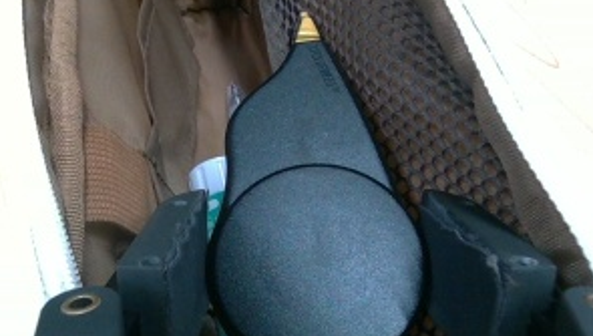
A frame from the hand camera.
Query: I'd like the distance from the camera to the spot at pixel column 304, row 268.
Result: Around 3.2 in.
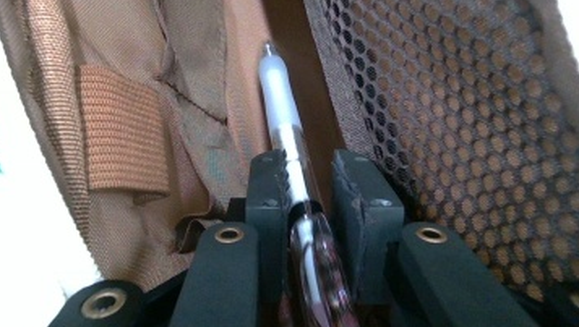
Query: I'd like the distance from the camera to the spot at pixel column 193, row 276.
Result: Around 2.4 in.
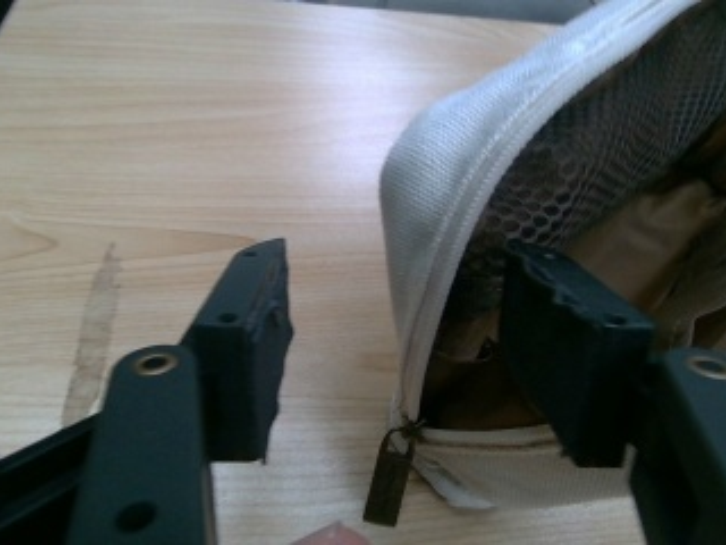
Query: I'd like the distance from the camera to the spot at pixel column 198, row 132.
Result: Around 8.9 in.
